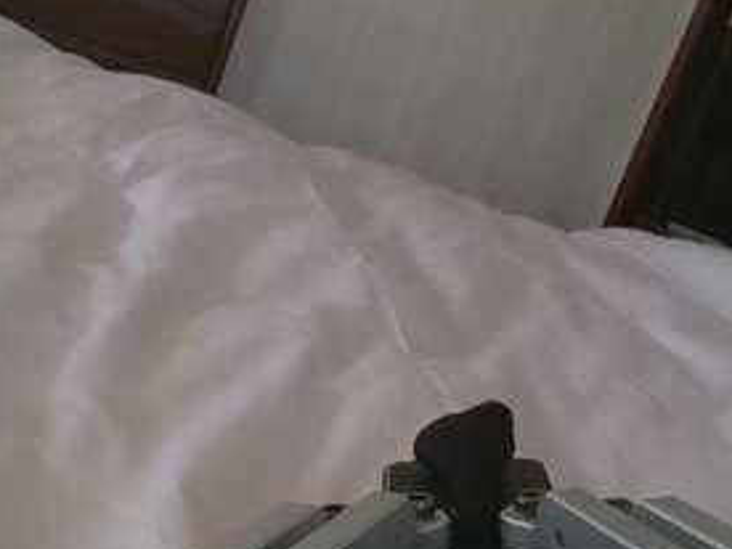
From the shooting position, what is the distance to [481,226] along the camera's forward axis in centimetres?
131.4

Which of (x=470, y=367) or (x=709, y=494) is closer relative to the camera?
(x=709, y=494)

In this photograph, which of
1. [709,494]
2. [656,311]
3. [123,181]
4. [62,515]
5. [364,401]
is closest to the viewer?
[62,515]

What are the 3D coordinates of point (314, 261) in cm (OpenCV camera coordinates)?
(-3.9, -1.0, 81.1)

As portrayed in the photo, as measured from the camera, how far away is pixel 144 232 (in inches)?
28.78

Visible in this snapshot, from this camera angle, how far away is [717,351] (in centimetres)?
103.9

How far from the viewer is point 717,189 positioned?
368.1cm

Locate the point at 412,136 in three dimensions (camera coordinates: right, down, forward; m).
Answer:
(0.163, -0.480, 3.630)

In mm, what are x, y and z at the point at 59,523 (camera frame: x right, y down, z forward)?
(-109, 89, 379)

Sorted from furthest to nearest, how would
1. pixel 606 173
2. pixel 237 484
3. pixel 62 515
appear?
pixel 606 173 → pixel 237 484 → pixel 62 515

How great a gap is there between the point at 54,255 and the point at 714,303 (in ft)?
3.514

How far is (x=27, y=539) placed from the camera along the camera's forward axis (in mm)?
360

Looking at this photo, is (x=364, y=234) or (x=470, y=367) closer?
(x=470, y=367)

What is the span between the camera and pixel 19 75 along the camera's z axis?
1155 millimetres

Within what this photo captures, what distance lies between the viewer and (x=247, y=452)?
1.568ft

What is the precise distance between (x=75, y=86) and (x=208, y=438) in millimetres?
815

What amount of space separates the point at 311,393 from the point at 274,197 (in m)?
0.420

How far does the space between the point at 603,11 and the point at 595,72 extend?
0.215 meters

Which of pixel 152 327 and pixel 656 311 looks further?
pixel 656 311

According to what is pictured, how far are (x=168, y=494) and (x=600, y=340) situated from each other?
0.598 metres

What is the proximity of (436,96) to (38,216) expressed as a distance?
9.903 feet

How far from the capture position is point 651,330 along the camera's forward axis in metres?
1.104

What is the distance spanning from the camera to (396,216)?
3.777 ft
